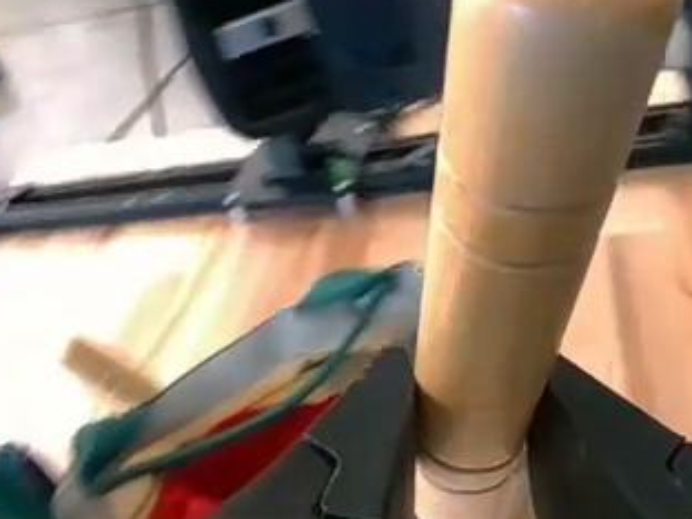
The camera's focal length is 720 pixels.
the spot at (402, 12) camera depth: 17 cm
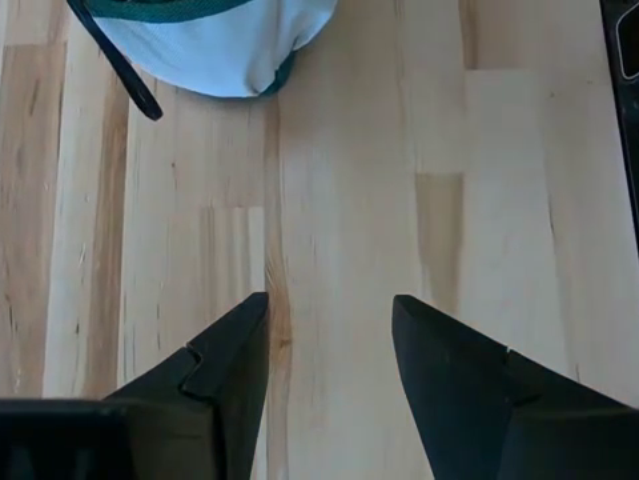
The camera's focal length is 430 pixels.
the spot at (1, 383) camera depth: 24 cm
